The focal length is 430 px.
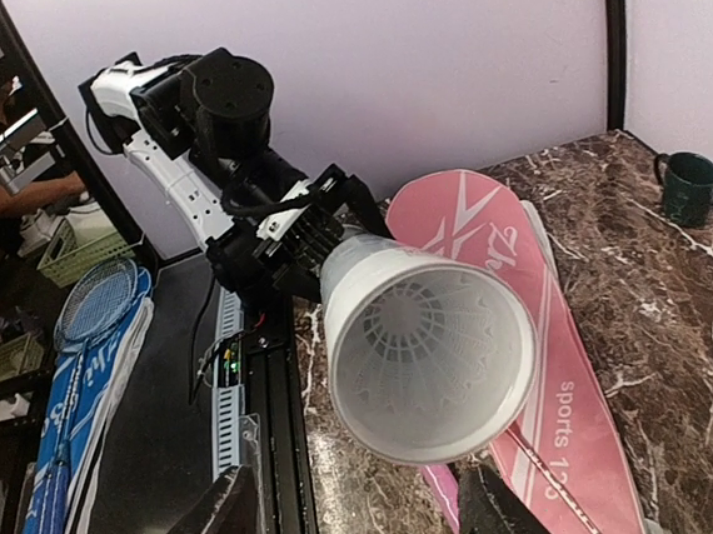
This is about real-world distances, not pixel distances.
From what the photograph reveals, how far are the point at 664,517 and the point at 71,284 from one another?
116.4 centimetres

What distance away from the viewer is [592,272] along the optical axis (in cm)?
52.6

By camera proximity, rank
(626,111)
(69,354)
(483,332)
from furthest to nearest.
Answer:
(626,111)
(69,354)
(483,332)

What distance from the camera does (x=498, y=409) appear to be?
13.1 centimetres

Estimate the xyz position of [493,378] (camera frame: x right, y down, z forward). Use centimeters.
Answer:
(4.7, 3.8, 13.8)

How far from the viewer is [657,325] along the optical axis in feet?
1.44

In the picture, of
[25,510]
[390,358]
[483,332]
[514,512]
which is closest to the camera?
[514,512]

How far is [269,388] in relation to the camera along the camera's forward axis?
548mm

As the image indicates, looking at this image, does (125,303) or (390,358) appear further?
(125,303)

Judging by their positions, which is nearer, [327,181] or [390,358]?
[390,358]

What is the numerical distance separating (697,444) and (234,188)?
0.52 m

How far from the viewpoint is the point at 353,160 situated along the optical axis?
766 mm

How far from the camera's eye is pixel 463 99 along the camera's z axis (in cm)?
72.0

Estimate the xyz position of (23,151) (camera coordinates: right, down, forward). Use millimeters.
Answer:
(-661, -229, 652)

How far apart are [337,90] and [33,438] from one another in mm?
820

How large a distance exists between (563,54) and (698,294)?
19.88 inches

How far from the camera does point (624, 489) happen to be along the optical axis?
1.020 ft

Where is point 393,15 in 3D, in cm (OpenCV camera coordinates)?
(5.9, -40.2, 60.5)

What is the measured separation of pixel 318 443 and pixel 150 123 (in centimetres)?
38.5

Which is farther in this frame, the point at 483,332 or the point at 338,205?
the point at 338,205

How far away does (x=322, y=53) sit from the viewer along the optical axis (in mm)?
629

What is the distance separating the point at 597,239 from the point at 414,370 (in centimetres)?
52.3

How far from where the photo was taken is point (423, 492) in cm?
39.8
